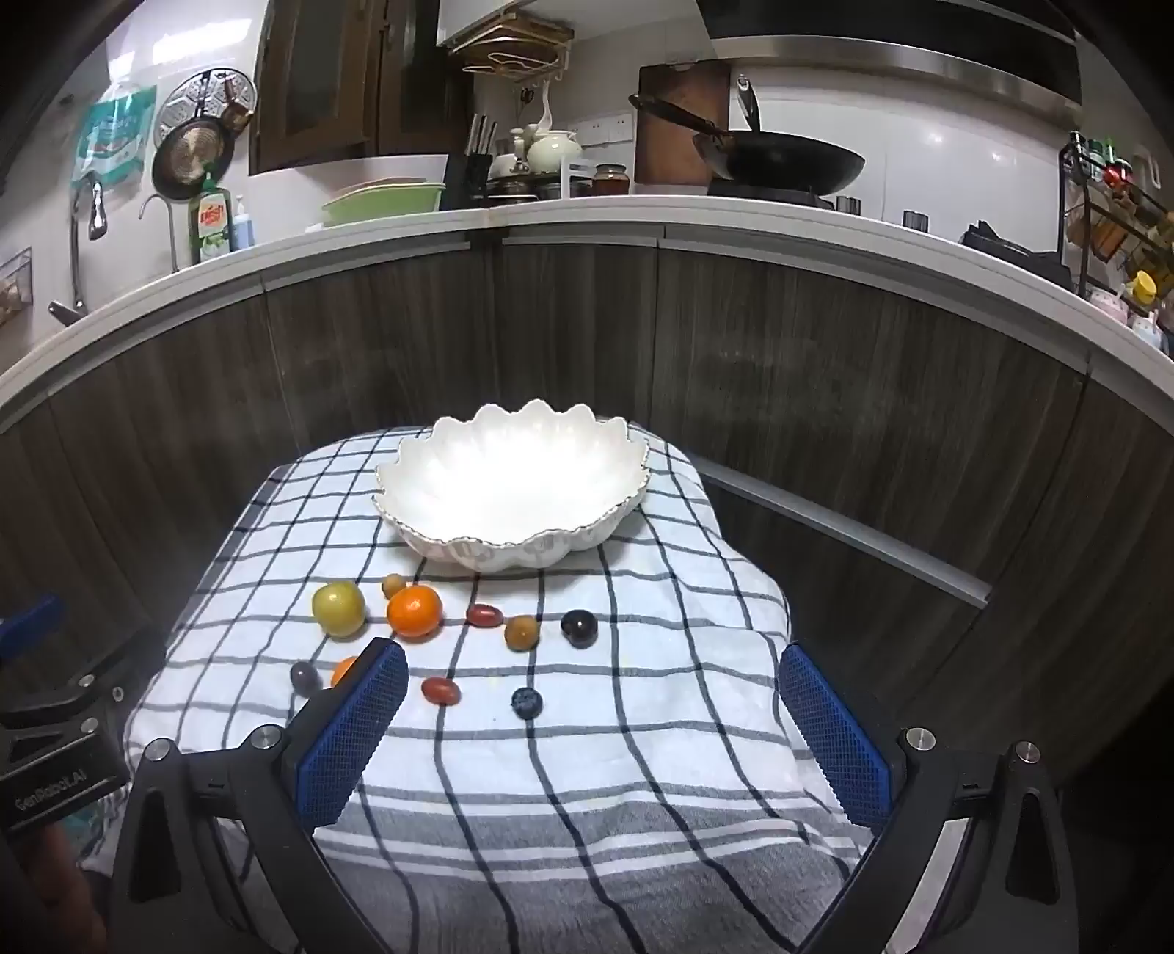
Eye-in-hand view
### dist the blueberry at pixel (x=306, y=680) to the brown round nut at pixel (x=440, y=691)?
11.1 cm.

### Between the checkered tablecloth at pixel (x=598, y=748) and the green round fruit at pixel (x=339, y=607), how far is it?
22.8 cm.

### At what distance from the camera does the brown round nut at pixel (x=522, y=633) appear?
32.7 cm.

